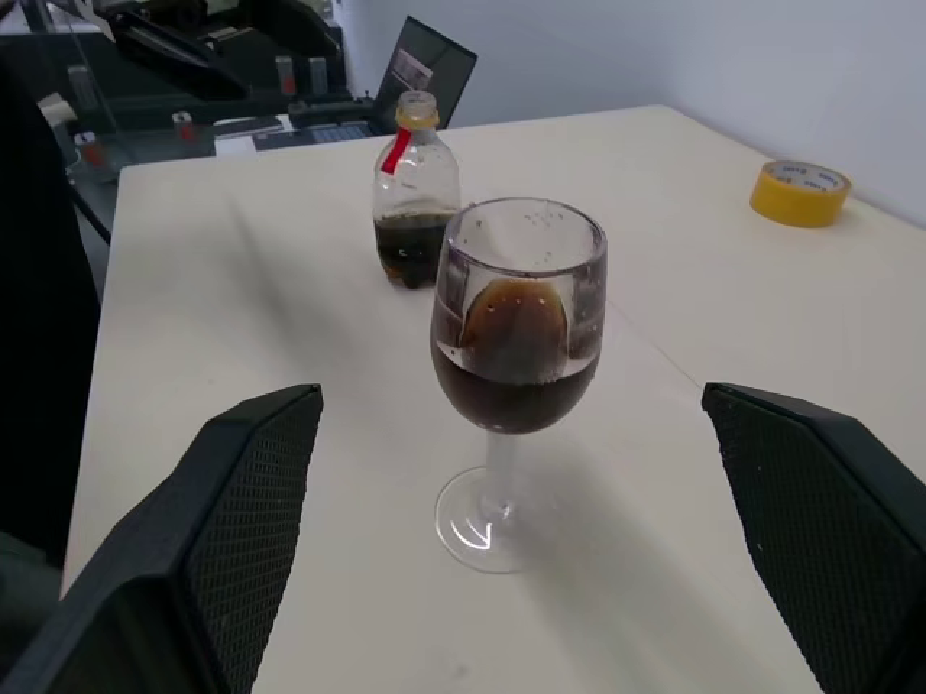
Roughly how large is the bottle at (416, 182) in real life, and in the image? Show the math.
True size ~ 15.3 cm
Opposite edges: (416, 91), (416, 286)
Apparent size = 286 - 91 = 195 px
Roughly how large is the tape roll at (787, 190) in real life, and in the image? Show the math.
True size ~ 8.9 cm
Opposite edges: (757, 182), (842, 206)
Apparent size = sqrt((842 - 757)**2 + (206 - 182)**2) = 88 px
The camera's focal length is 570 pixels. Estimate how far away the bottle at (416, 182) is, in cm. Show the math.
Depth = focal length * true size / apparent size = 570 * 15.3 / 195 = 44.7 cm
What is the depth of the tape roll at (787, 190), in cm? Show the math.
Depth = focal length * true size / apparent size = 570 * 8.9 / 88 = 57.6 cm
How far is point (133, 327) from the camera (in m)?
0.440
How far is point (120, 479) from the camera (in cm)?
33.4
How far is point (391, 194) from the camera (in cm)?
43.0
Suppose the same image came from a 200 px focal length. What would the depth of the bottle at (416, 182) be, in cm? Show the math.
Depth = focal length * true size / apparent size = 200 * 15.3 / 195 = 15.7 cm
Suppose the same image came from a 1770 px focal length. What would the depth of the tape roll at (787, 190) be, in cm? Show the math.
Depth = focal length * true size / apparent size = 1770 * 8.9 / 88 = 179.0 cm
